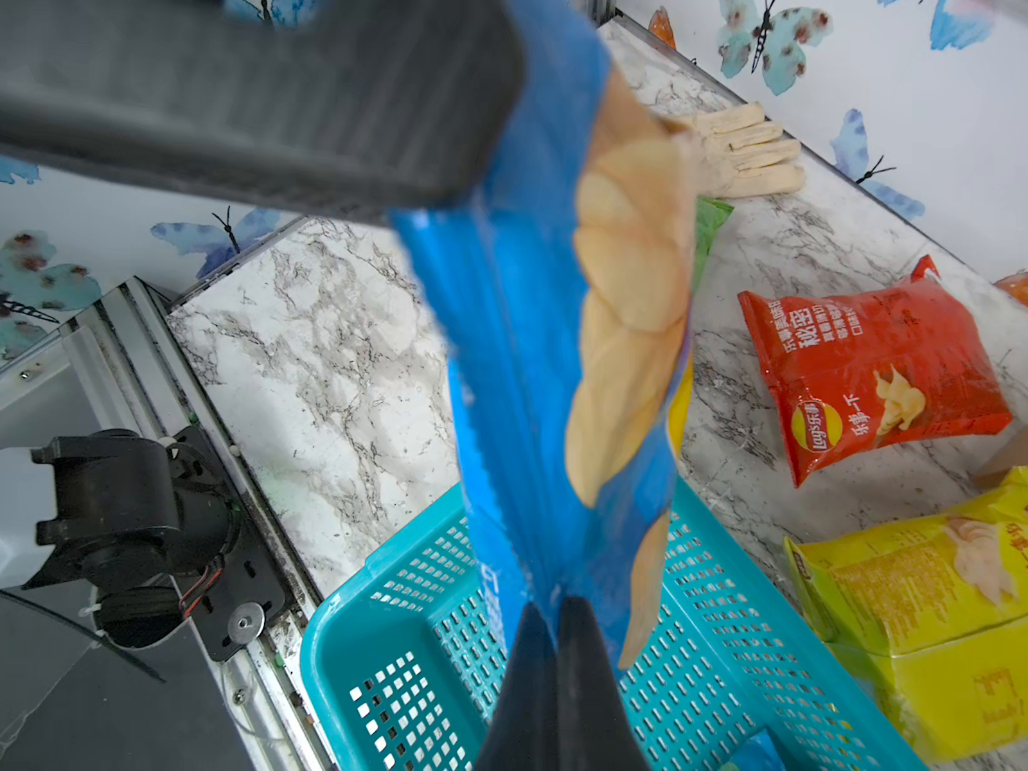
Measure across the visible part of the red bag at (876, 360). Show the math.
Physical size ~ 18.0 cm
Endpoints: (770, 389), (977, 333)
Size in the image = sqrt((977 - 770)**2 + (389 - 333)**2) = 214 px
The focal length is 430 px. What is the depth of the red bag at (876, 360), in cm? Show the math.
Distance = focal length * physical size / size in the image = 430 * 18.0 / 214 = 36.2 cm
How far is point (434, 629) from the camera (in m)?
0.364
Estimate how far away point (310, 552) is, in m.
0.391
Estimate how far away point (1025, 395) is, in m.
0.422
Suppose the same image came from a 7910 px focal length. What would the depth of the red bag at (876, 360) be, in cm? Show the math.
Distance = focal length * physical size / size in the image = 7910 * 18.0 / 214 = 665.3 cm
